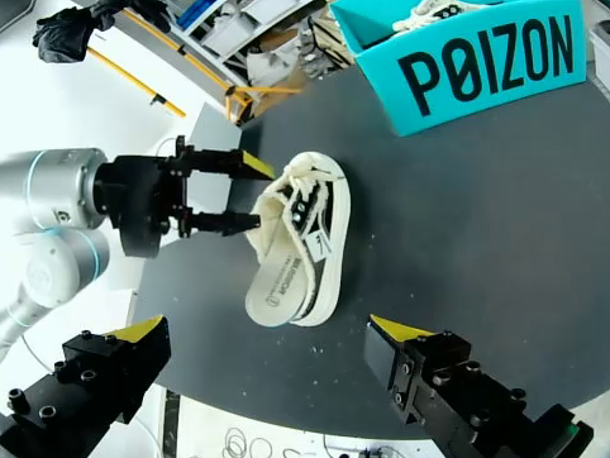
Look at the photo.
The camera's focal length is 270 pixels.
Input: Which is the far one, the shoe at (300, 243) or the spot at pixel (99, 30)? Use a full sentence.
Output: Of the shoe at (300, 243) and the spot at pixel (99, 30), the one sitting further away is the spot at pixel (99, 30).
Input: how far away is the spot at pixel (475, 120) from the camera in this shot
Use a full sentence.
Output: The spot at pixel (475, 120) is at a depth of 31.0 centimeters.
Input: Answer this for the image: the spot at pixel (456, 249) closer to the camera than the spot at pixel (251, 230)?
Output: yep
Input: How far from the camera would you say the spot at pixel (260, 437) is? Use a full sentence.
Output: Measured from the camera, the spot at pixel (260, 437) is 101.4 centimeters away.
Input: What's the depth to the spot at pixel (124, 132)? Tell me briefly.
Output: The spot at pixel (124, 132) sits 147.6 centimeters from the camera.
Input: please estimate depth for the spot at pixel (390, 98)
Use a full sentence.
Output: The spot at pixel (390, 98) is at a depth of 31.6 centimeters.
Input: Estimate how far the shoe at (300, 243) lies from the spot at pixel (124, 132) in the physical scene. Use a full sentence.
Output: Between the spot at pixel (124, 132) and the shoe at (300, 243), the distance is 184.8 centimeters.
